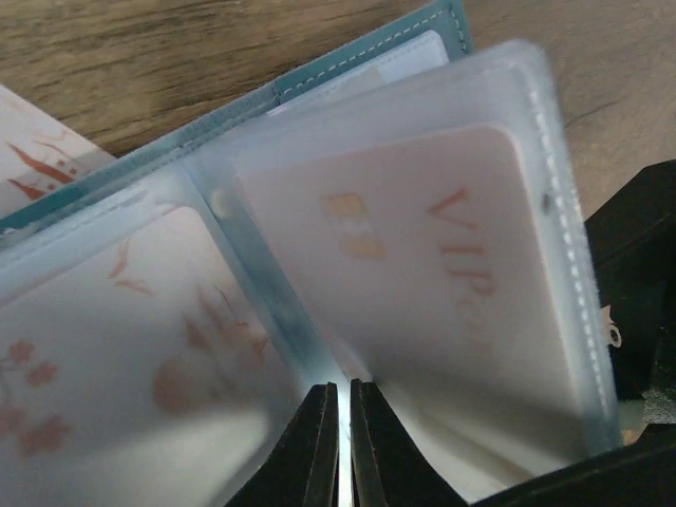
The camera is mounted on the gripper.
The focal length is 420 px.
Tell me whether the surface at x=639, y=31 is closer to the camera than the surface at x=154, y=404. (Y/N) N
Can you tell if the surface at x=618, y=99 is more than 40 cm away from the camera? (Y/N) N
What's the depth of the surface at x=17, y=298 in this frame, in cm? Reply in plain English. In this image, the depth of the surface at x=17, y=298 is roughly 6.9 cm.
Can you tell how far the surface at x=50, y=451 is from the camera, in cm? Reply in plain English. Seen from the camera, the surface at x=50, y=451 lies at a depth of 7.3 cm.
